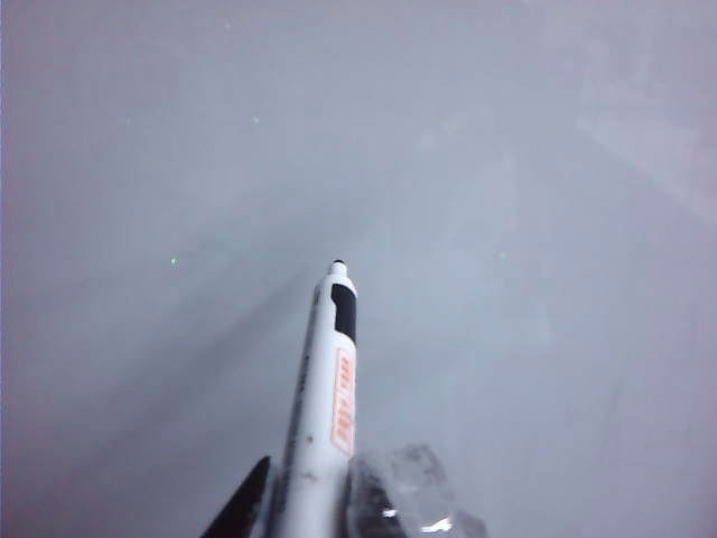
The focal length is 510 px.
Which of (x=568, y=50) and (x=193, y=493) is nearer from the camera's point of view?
(x=568, y=50)

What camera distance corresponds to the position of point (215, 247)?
317 mm

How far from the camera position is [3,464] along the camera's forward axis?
40.4 cm

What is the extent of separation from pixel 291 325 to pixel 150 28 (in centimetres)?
18.6

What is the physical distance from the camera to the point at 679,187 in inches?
9.59

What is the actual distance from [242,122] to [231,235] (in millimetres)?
70

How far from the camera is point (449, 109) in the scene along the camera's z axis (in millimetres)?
252

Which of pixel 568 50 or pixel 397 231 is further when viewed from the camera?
pixel 397 231

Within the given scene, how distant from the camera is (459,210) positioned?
273 mm

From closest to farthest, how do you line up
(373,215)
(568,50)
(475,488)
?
(568,50) < (373,215) < (475,488)

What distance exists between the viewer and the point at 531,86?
239 mm

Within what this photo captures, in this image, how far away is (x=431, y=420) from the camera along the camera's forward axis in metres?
0.340

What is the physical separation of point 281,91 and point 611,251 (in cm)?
19.0

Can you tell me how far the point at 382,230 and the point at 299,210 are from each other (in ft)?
0.163

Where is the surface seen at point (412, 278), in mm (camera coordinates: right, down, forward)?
(28, 6, 297)

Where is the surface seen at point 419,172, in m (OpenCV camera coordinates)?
(0.029, -0.050, 0.269)

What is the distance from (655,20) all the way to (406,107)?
11.4 cm

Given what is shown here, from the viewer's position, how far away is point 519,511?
0.358 meters

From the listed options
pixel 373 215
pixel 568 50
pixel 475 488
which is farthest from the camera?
pixel 475 488

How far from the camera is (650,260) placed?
0.858 ft

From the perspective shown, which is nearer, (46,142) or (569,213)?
(569,213)

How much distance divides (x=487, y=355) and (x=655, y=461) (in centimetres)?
12.3

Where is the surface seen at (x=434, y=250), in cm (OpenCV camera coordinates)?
(3.9, -1.0, 28.6)
